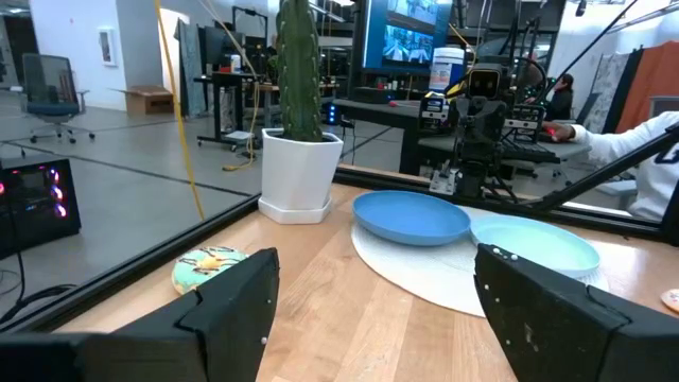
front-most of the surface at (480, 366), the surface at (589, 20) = the surface at (480, 366)
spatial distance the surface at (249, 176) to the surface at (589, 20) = 452 cm
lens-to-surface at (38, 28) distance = 514 cm
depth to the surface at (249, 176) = 340 cm
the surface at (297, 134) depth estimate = 56 cm
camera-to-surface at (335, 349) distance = 32 cm
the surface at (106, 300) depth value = 36 cm
